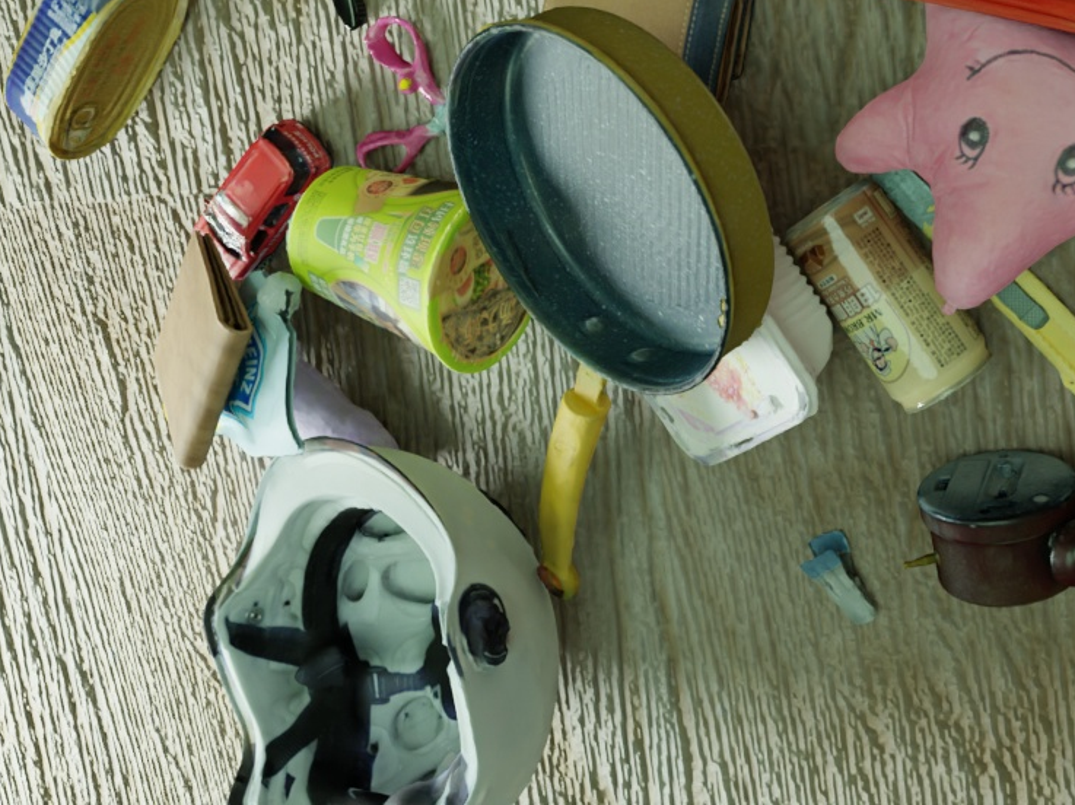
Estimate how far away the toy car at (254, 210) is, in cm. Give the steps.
Opposite edges: (315, 135), (222, 261)
Actual size: about 9.9 cm
Apparent size = sqrt((315 - 222)^2 + (261 - 135)^2) = 157 px
Focal length: about 1340 px
Distance from the camera = focal length * actual size / apparent size = 1340 * 9.9 / 157 = 84.5 cm
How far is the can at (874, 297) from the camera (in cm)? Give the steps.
Opposite edges: (824, 204), (954, 393)
Actual size: about 12.1 cm
Apparent size = sqrt((954 - 824)^2 + (393 - 204)^2) = 229 px
Distance from the camera = focal length * actual size / apparent size = 1340 * 12.1 / 229 = 70.8 cm
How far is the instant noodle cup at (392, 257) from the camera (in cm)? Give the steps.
Opposite edges: (299, 198), (527, 324)
Actual size: about 15.2 cm
Apparent size = sqrt((527 - 299)^2 + (324 - 198)^2) = 260 px
Distance from the camera = focal length * actual size / apparent size = 1340 * 15.2 / 260 = 78.3 cm
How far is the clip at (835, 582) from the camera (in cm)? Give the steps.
Opposite edges: (822, 534), (860, 625)
Actual size: about 5.7 cm
Apparent size = sqrt((860 - 822)^2 + (625 - 534)^2) = 99 px
Distance from the camera = focal length * actual size / apparent size = 1340 * 5.7 / 99 = 77.2 cm
